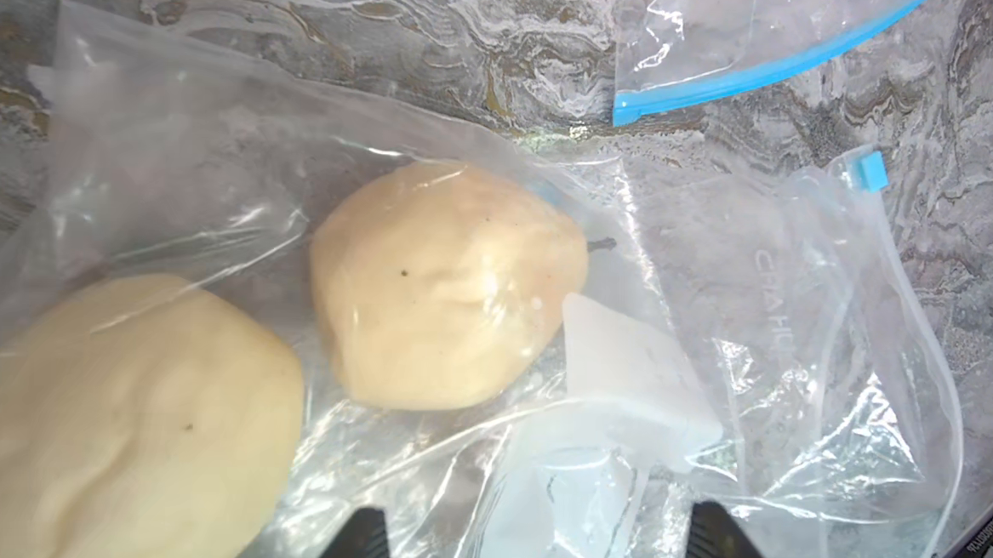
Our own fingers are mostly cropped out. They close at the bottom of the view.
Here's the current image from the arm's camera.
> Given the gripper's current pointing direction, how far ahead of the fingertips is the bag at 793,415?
0.184 meters
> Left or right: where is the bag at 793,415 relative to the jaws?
right
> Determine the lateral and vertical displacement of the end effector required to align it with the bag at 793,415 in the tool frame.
right: 0.147 meters / down: 0.165 meters
